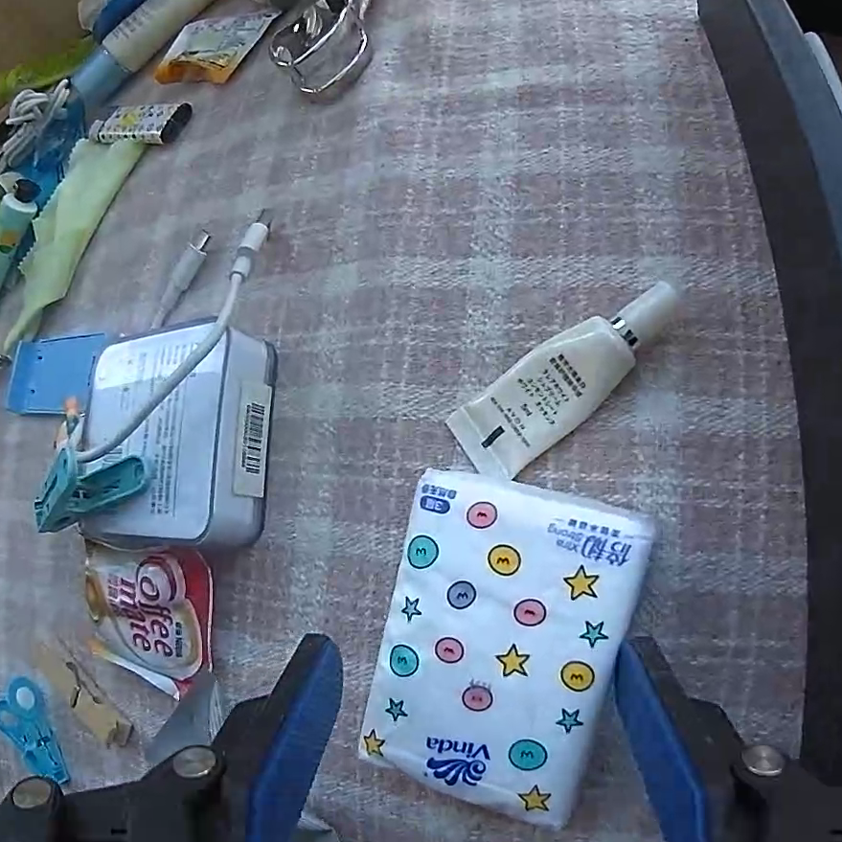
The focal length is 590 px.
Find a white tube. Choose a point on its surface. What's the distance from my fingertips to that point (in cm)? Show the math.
Where the fingertips would meet: pixel (481, 655), depth ≈ 12.9 cm
White tube: pixel (556, 395), depth ≈ 14.6 cm
Ahead = object depth − fingertip depth = 14.6 − 12.9 = 1.7 cm
Right of the fingertips ≈ 1.9 cm
Down from the fingertips ≈ -6.1 cm
Straight-line distance = √(ahead² + right² + down²) = √(1.7² + 1.9² + (-6.1)²) = 6.6 cm
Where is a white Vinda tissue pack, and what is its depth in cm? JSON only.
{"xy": [508, 644], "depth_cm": 12.1}
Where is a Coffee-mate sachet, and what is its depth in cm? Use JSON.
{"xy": [149, 610], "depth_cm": 16.9}
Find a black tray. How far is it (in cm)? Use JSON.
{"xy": [811, 256], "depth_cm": 10.7}
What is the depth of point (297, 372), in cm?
17.5
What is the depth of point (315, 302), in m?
0.176
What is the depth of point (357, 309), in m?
0.171
